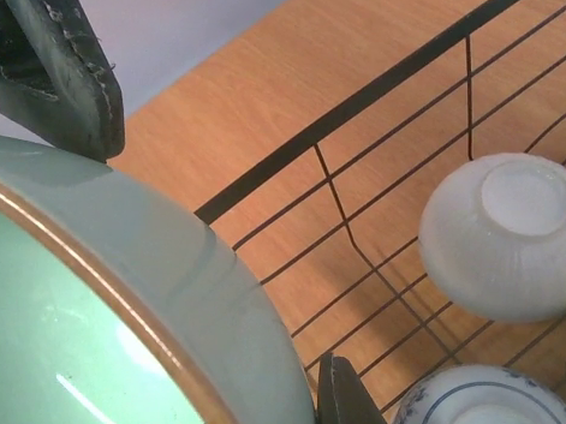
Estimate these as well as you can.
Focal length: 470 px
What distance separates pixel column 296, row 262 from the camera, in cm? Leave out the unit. 40
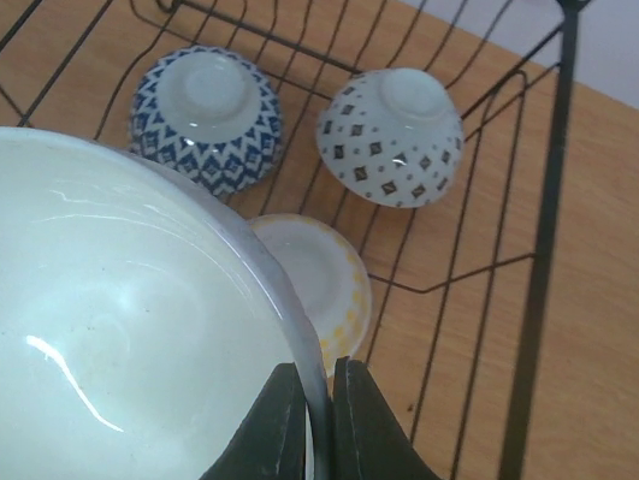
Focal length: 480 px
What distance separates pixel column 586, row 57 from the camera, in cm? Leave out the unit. 45
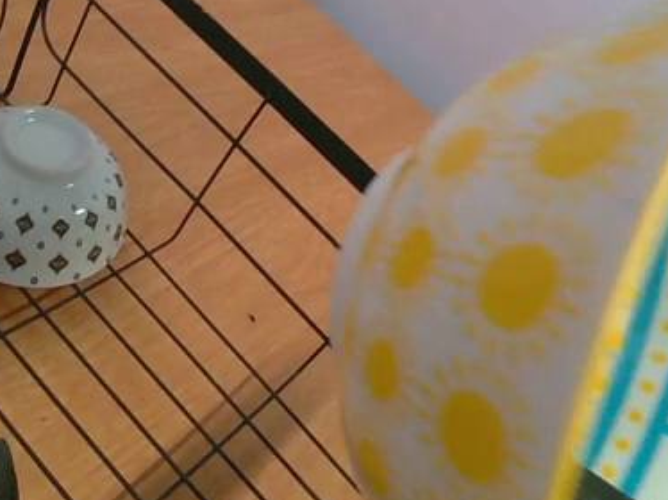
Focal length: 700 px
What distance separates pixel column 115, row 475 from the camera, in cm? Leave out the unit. 34
